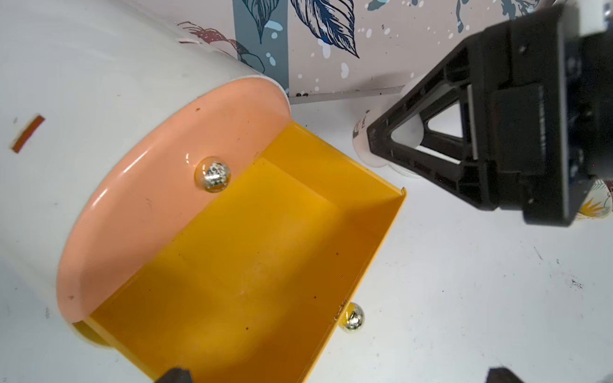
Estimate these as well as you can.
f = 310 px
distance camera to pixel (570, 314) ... 415 mm
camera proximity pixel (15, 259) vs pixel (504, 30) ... pixel (504, 30)
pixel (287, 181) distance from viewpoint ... 366 mm
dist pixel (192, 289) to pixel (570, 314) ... 511 mm
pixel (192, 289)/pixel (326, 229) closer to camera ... pixel (192, 289)
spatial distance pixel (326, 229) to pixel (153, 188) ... 187 mm
